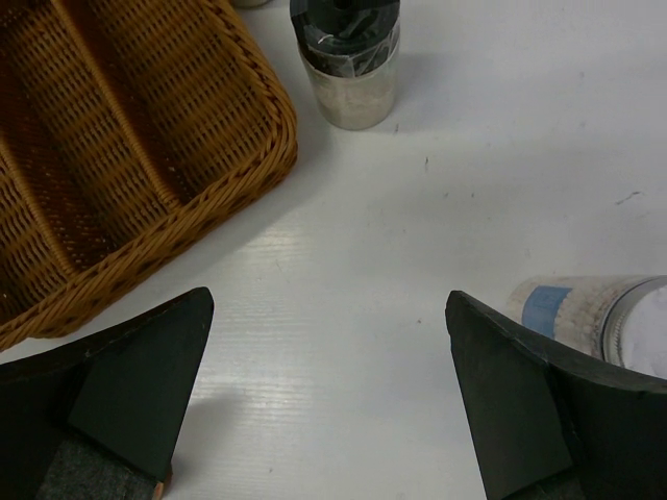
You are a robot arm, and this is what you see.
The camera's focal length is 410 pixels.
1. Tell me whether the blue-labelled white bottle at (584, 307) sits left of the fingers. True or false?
false
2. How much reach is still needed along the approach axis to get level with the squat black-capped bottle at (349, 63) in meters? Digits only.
0.144
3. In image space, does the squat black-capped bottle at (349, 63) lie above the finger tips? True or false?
true
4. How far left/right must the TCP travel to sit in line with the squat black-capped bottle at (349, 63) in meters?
right: 0.008
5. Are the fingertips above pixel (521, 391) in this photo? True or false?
true
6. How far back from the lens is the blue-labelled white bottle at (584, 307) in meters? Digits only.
0.193
